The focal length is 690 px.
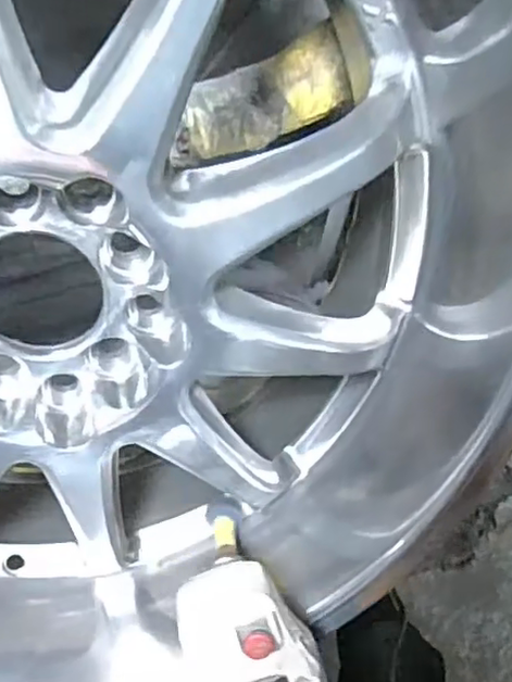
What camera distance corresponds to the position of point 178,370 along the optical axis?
35.9 centimetres

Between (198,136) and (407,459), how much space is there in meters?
0.258

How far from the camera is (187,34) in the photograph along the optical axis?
0.970 feet

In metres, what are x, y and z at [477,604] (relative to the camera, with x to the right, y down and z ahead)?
(0.382, 0.457, 1.111)

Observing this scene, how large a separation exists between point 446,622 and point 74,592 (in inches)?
34.14

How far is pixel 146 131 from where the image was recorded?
11.98 inches

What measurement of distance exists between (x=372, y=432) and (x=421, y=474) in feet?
0.143

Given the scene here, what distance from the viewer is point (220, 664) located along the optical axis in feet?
1.057

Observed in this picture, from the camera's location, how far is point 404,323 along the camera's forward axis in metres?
0.430

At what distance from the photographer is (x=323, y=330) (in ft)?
1.279

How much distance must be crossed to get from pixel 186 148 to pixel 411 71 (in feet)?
0.594

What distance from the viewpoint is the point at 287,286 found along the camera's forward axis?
0.971 meters

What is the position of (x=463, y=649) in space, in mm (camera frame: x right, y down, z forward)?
(360, 536, 1100)

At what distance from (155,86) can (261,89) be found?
21.7 centimetres

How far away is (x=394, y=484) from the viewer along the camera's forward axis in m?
0.422

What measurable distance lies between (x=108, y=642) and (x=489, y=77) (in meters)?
0.397

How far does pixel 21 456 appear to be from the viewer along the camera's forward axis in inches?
14.26

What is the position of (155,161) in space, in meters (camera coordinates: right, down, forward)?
(-0.042, -0.070, 0.311)
